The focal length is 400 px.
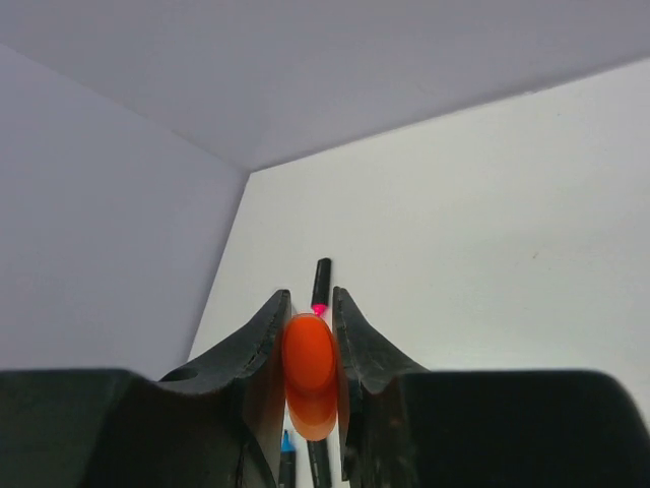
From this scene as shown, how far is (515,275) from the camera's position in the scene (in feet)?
1.261

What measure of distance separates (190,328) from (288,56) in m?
0.575

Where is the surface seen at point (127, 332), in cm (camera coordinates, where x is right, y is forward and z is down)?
(-37.5, 74.8, 16.1)

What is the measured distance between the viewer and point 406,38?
1.355 ft

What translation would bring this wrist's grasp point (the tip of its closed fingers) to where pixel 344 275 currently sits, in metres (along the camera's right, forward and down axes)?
(0.030, 0.412, 0.020)

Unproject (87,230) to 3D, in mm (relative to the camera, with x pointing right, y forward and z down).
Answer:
(-422, 702, -29)

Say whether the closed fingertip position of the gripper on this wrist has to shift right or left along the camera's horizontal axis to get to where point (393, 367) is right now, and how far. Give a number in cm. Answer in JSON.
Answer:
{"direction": "right", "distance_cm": 1.8}

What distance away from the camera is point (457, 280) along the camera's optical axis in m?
0.429

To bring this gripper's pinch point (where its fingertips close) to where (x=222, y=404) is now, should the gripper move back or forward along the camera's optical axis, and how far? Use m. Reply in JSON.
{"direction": "back", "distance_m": 0.101}

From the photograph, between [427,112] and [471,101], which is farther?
[427,112]

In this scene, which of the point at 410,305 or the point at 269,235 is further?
the point at 269,235

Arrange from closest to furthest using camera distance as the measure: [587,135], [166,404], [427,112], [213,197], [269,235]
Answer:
[166,404] → [587,135] → [427,112] → [269,235] → [213,197]

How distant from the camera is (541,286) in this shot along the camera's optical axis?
36.2cm

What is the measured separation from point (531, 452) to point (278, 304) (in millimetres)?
99

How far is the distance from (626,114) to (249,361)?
42.9 cm

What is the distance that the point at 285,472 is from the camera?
1.609 ft

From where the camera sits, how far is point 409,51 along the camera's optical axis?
432mm

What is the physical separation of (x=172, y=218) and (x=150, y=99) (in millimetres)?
226

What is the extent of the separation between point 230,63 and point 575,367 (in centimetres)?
52.3

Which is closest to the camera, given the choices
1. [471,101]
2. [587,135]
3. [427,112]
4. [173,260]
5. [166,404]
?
[166,404]

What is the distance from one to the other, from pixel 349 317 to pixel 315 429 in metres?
0.036

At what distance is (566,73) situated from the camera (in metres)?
0.404

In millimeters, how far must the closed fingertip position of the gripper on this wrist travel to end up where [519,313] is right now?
288

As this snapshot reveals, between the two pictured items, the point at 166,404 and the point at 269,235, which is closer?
the point at 166,404

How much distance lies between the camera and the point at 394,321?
1.535 feet

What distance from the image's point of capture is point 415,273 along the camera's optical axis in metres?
0.472

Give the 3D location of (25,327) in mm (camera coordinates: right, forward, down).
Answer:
(-492, 647, 132)
